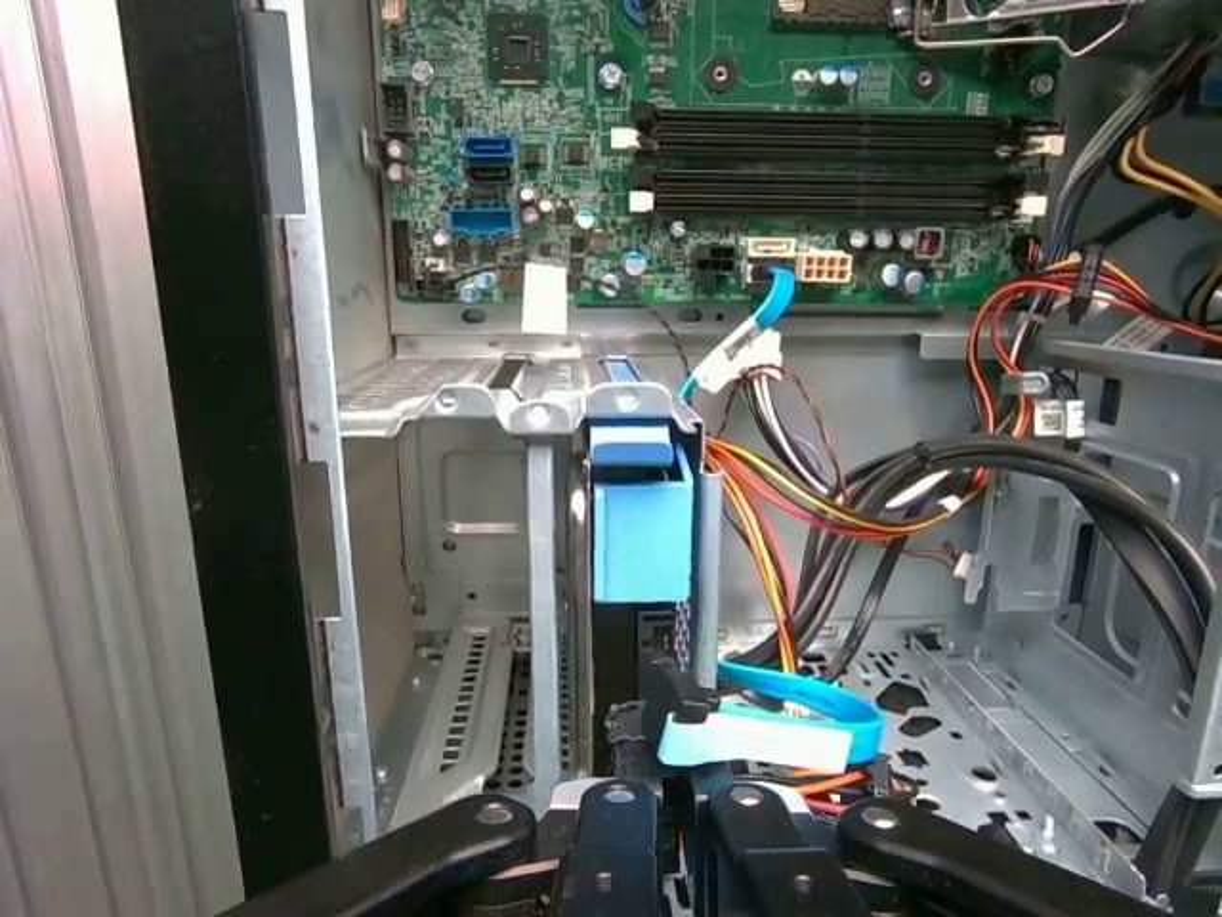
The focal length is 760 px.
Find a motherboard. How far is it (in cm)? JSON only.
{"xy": [663, 151], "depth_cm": 27.4}
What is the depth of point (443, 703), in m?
0.267
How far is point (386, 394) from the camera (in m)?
0.197
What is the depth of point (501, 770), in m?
0.232
